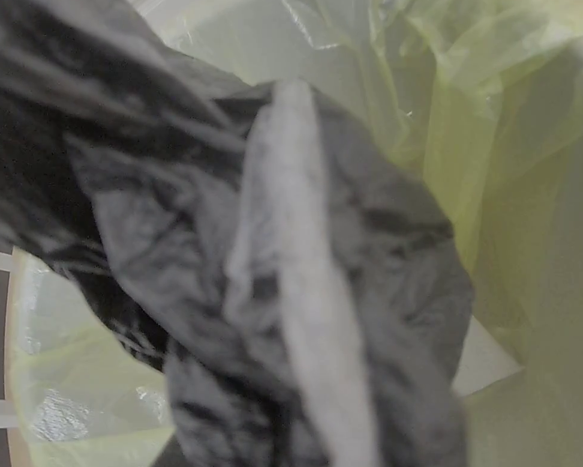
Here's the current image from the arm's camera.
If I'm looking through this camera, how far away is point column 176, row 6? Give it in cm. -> 37.9
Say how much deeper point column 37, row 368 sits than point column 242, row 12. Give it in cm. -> 2.1
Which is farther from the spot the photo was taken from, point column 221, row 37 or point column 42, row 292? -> point column 42, row 292
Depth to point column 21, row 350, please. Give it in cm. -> 11.7
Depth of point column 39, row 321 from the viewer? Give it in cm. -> 12.5
